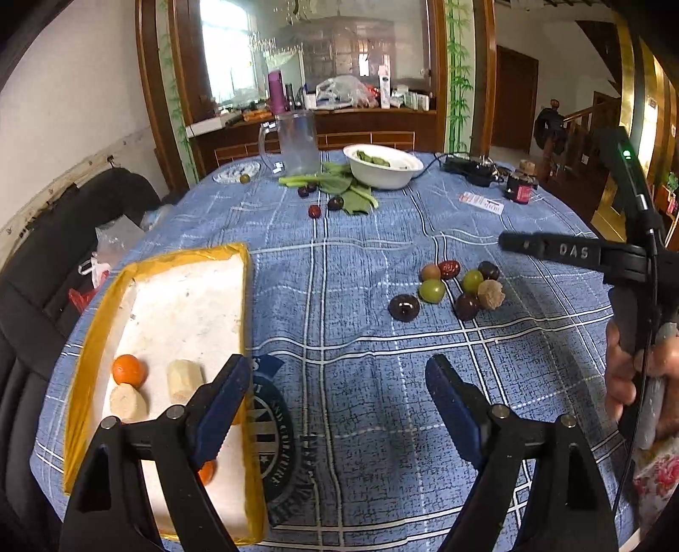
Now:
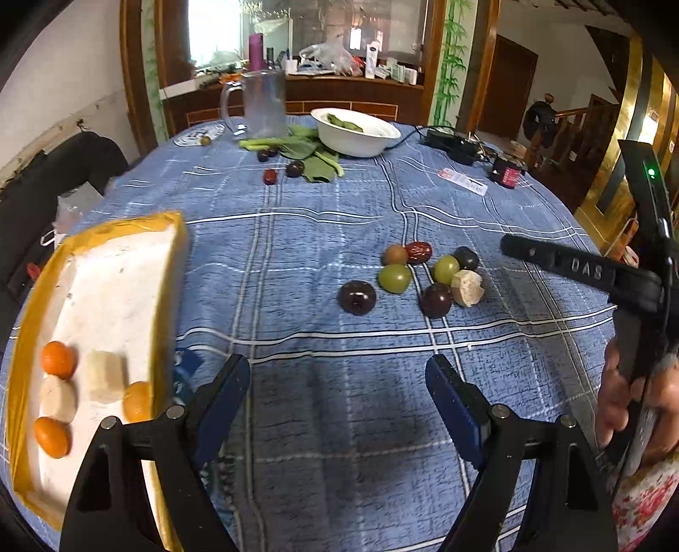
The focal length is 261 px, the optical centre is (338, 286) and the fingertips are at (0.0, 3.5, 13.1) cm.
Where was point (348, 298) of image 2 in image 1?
[398, 308]
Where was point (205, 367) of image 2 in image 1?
[285, 367]
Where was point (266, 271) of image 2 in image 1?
[326, 291]
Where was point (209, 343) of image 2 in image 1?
[287, 349]
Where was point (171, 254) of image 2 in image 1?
[240, 279]
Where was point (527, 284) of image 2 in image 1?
[542, 288]
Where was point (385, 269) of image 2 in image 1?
[423, 284]
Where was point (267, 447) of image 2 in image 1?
[343, 426]
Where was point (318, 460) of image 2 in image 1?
[385, 433]
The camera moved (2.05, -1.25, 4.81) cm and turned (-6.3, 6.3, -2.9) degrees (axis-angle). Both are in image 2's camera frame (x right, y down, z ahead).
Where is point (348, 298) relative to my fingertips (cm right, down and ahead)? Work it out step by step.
Same point in image 1: (398, 308)
Lens distortion: small
With the camera's turn undone = (398, 308) rotated by (6.3, -6.3, 2.9) degrees = (368, 281)
Shift in x = 368 − 348 = 20 px
Pixels from centre = 368 − 338 = 30 px
Depth = (focal length × move right − pixels from centre × move ahead) ÷ shift = (261 × 2.05 − 30 × 4.81) ÷ 20 = (535.05 − 144.3) ÷ 20 = 390.75 ÷ 20 = 19.5 cm
Right of the camera = (x − centre x) × depth ÷ focal length = (348 − 338) × 19.5 ÷ 261 = 0.7 cm
Down from the camera = (y − centre y) × depth ÷ focal length = (298 − 286) × 19.5 ÷ 261 = 0.9 cm
From the fingertips = (right, down, depth) − fingertips = (0.7, 0.9, 19.5) − (0.0, 3.5, 13.1) = (0.7, -2.6, 6.4) cm
Is that point where the fingertips would close? no
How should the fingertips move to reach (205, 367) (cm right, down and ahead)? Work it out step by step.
Same point in image 1: (285, 367)
Lens distortion: too large to triangulate
Depth ≈ 15.0 cm
Right of the camera ≈ -8.7 cm
Down from the camera ≈ 5.3 cm
From the fingertips = (right, down, depth) − fingertips = (-8.7, 5.3, 15.0) − (0.0, 3.5, 13.1) = (-8.7, 1.8, 1.9) cm
Is that point where the fingertips would close? no
